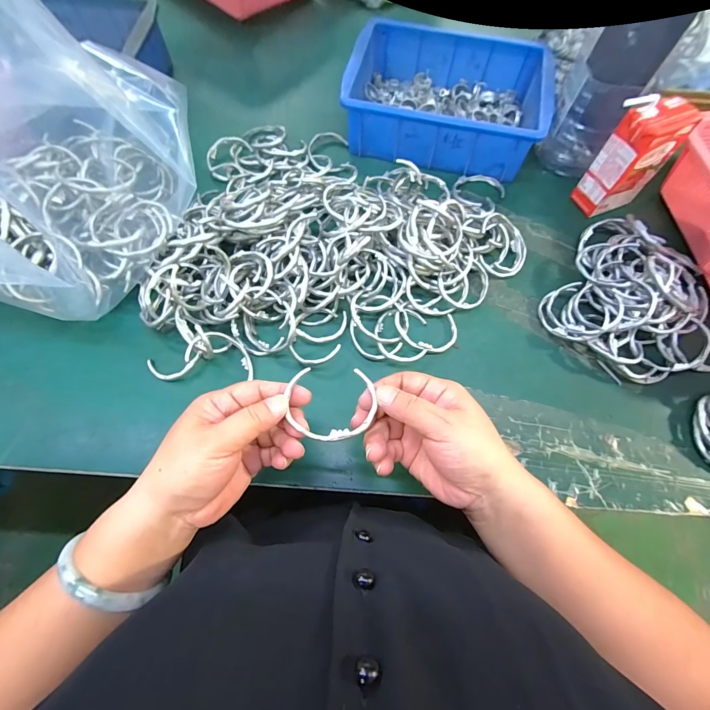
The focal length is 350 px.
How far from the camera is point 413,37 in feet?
1.577

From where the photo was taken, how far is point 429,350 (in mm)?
358

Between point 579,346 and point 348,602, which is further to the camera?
point 579,346

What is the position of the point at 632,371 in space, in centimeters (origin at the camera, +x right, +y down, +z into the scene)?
(27.7, 1.7, 34.8)

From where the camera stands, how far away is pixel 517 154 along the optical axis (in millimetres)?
423

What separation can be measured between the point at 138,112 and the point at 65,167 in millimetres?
97

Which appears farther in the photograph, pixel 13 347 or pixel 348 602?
pixel 13 347

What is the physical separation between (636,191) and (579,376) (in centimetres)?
25.4

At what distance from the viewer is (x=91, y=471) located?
0.317 metres

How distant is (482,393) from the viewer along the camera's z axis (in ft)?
1.150

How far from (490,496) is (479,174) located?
1.321 feet

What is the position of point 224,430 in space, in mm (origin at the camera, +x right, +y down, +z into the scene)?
(-82, 48, 222)

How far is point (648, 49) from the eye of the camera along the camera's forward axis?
1.209 feet

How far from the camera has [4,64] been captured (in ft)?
1.237

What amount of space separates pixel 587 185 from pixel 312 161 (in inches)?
13.32

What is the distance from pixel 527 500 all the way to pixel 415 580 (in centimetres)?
9.6

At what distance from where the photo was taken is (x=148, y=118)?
351mm

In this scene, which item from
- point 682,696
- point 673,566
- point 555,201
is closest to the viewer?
point 682,696

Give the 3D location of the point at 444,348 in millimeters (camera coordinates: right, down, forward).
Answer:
(93, -6, 364)

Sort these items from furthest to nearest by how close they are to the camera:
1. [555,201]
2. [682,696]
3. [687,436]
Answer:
[555,201] → [687,436] → [682,696]

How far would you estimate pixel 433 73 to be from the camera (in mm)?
507

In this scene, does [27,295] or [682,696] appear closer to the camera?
[682,696]

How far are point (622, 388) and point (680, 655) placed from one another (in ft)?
0.720
